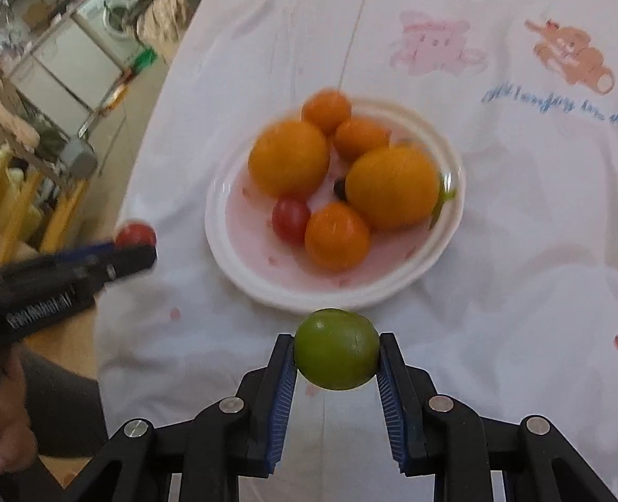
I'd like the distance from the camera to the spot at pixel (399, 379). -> ~3 inches.
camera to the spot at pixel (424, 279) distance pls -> ~8 inches.
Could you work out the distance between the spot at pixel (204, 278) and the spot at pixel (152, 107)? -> ~69 inches.
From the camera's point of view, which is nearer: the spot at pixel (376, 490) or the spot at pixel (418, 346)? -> The spot at pixel (376, 490).
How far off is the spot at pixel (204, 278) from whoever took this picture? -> ~10 inches.
